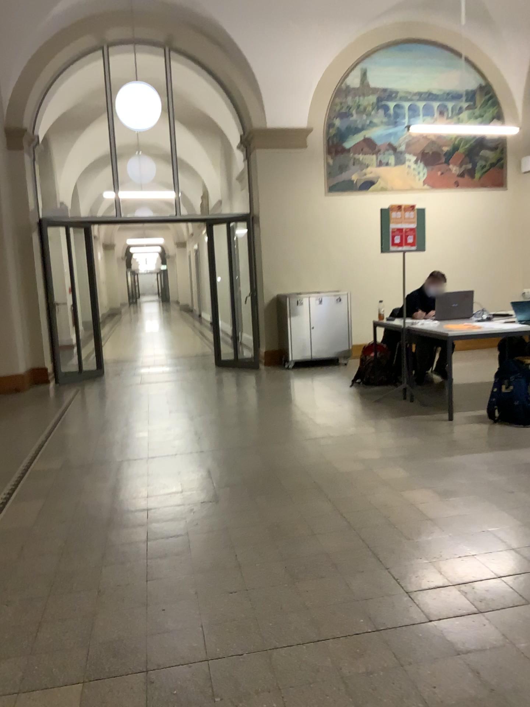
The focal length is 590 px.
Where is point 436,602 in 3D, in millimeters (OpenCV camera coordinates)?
(642, 955, 2195)

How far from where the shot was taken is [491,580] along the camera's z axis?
233 cm

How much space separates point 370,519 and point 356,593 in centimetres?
71

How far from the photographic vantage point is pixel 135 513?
3191mm

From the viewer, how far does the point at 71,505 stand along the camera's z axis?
3.36 metres

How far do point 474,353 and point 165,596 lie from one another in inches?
132

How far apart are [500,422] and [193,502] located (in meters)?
2.54

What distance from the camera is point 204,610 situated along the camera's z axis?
2234mm

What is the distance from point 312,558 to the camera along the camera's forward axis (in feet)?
8.50

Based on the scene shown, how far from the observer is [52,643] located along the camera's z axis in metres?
2.09

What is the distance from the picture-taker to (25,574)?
2.59 metres

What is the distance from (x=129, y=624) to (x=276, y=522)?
1000 mm

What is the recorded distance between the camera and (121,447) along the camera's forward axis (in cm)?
445

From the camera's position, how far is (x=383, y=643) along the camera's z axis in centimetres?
197

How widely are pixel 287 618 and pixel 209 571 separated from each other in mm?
491

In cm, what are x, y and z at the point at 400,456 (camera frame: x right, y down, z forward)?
(91, 73, 394)

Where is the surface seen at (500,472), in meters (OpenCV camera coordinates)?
(1.41, 0.76, 3.52)
